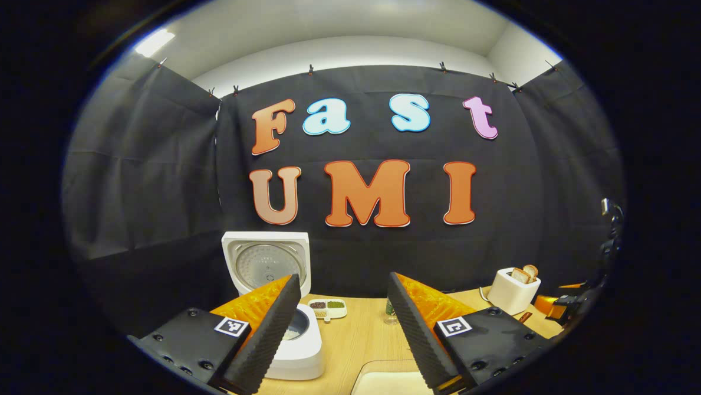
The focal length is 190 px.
range to the surface at (x=247, y=296)	9.4 cm
relative depth the surface at (x=401, y=234) wrt the surface at (x=350, y=335)	28.9 cm
depth excess of the surface at (x=199, y=300) over the surface at (x=238, y=258)	16.0 cm
measured depth of the surface at (x=403, y=108)	76.2 cm
est. distance the surface at (x=247, y=296) to the surface at (x=199, y=300)	103.9 cm
distance camera to the surface at (x=404, y=266)	77.3 cm
